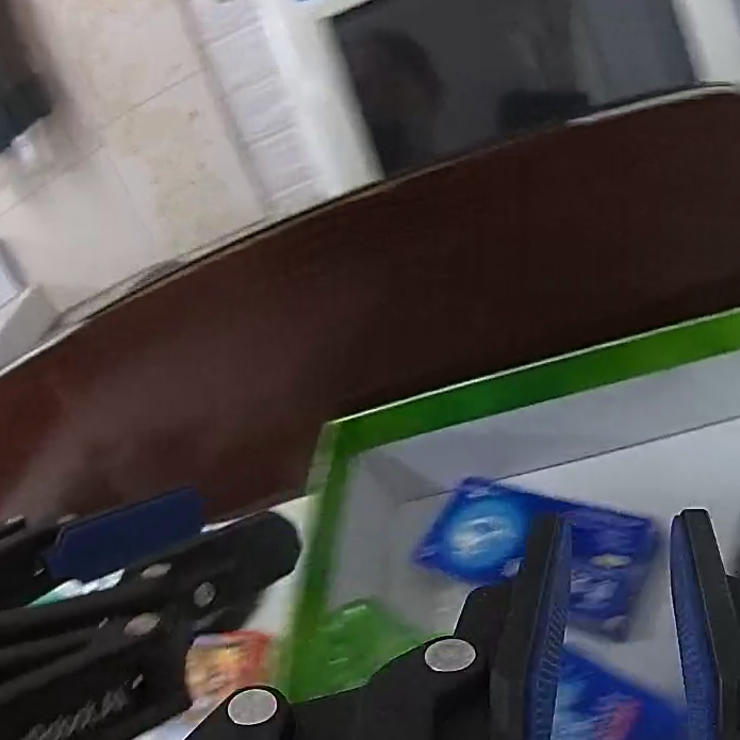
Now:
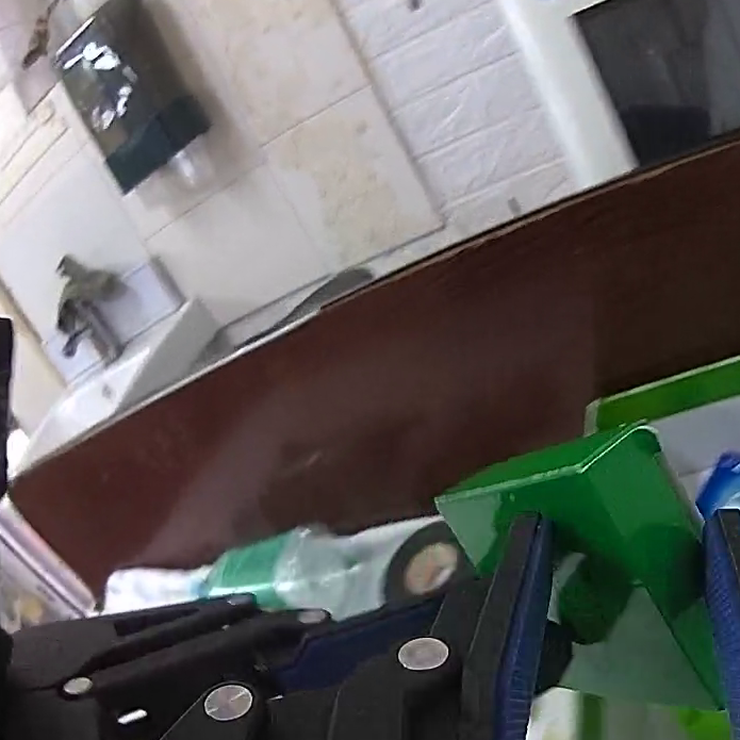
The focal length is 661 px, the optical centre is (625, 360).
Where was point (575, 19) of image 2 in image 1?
[330, 23]
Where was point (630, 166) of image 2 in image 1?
[373, 178]
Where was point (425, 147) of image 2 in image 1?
[254, 136]
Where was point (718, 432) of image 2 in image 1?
[460, 455]
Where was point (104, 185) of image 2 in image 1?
out of view
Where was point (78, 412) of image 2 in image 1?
out of view
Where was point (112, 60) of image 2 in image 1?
out of view
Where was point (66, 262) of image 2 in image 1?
out of view
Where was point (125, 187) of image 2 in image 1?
out of view
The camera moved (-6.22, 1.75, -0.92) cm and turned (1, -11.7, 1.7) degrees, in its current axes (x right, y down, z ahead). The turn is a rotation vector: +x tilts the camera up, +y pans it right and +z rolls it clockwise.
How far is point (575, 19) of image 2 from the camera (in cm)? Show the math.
Match in image 1: (330, 23)
Lens distortion: too large to triangulate
Estimated depth ≈ 28.8 cm
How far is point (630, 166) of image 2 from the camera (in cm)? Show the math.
Match in image 1: (373, 178)
Lens distortion: too large to triangulate
Estimated depth ≈ 31.3 cm
